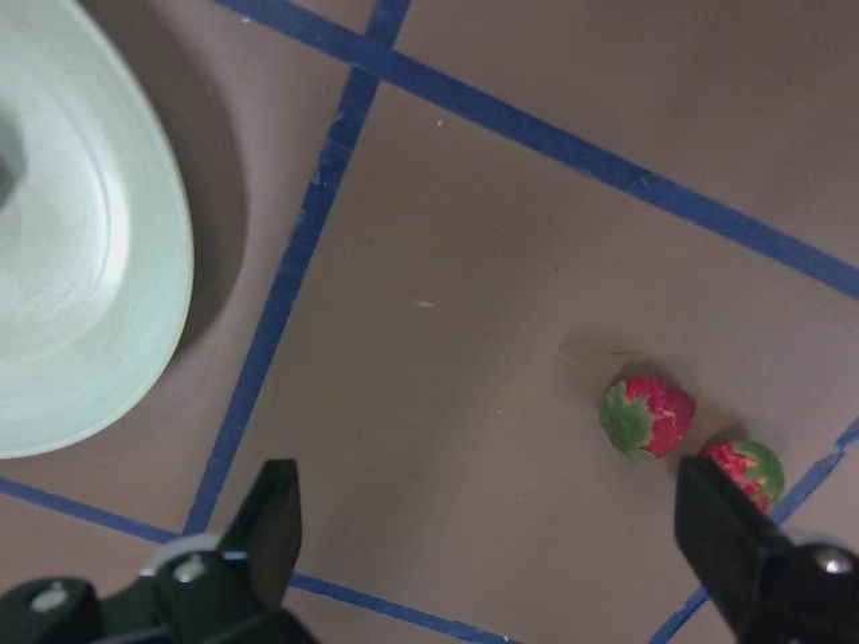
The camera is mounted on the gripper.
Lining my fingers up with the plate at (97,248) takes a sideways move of 5.3 inches left.
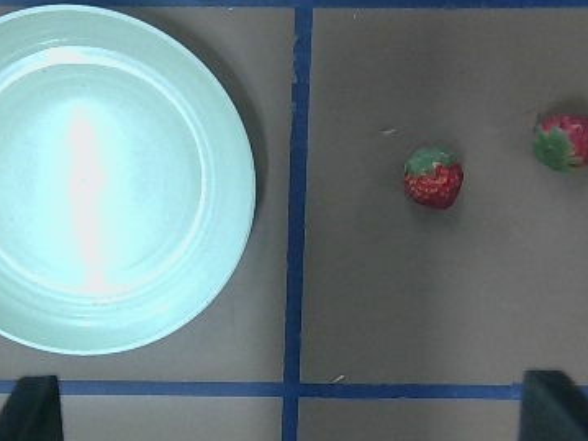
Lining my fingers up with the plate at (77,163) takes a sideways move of 4.2 inches left.
